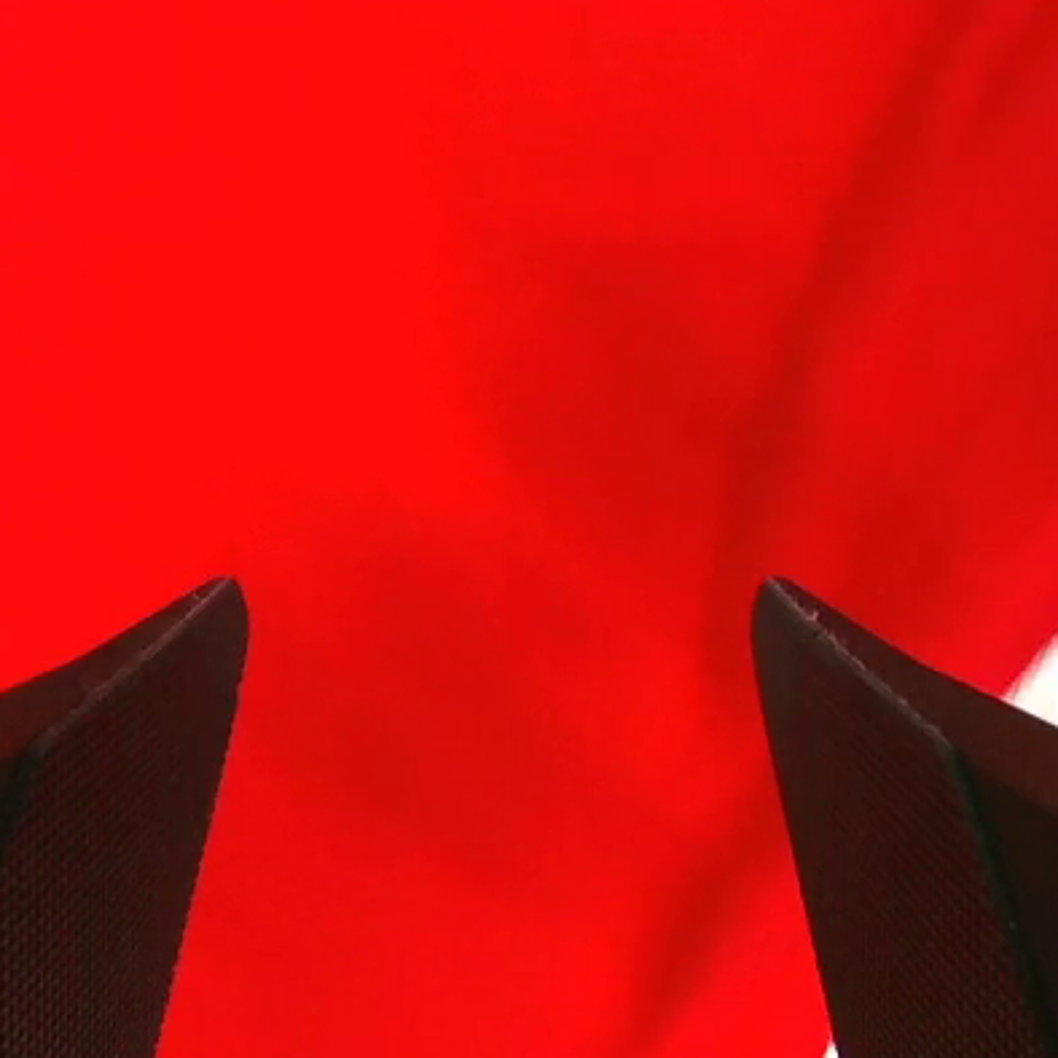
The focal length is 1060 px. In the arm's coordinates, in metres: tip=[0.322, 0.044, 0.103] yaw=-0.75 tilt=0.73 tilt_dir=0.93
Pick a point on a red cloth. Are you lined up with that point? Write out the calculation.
Red cloth: at (514, 234)
Spot straight below the gripper: (542, 493)
Offset right in the picture ≈ -0.006 m
Offset up in the picture ≈ 0.057 m
Picture right, in the arm's axes = (cos(yaw), sin(yaw)) = (cos(-0.75), sin(-0.75)) = (0.732, -0.682)
Picture up, in the arm's axes = (-sin(yaw), cos(yaw)) = (0.682, 0.732)
Move = offset right · picture right + offset up · picture up = -0.006 · (0.732, -0.682) + 0.057 · (0.682, 0.732) = (0.034, 0.046) m
Target = tip + move = (0.322, 0.044) + (0.034, 0.046) = (0.356, 0.090) m
Length of the move = √(0.034² + 0.046²) = 0.057 m
Lined up (within 0.02 m)? 0.057 ≥ 0.02, so no
